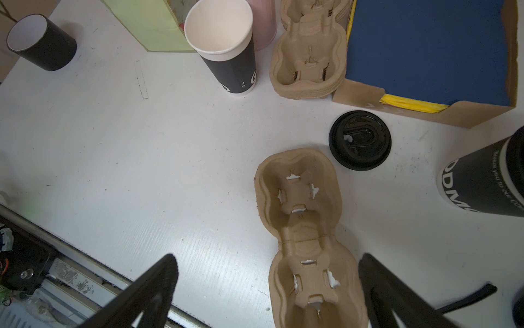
Query: How far must the arm move sideways so the gripper is aligned with the lidded cup at (482, 184)? Answer in a sentence.
Result: Measured left/right from the fingertips, the lidded cup at (482, 184) sits 226 mm to the right.
Query: I want to know the distance between the gripper fingertips and the carrier at (297, 193). Answer in a sentence.
Result: The gap from the gripper tips to the carrier at (297, 193) is around 188 mm.
Query: Suppose you drive the end effector forward by 200 mm. Would you still come up short of the lidded cup at (482, 184)? Return a boolean.
Result: False
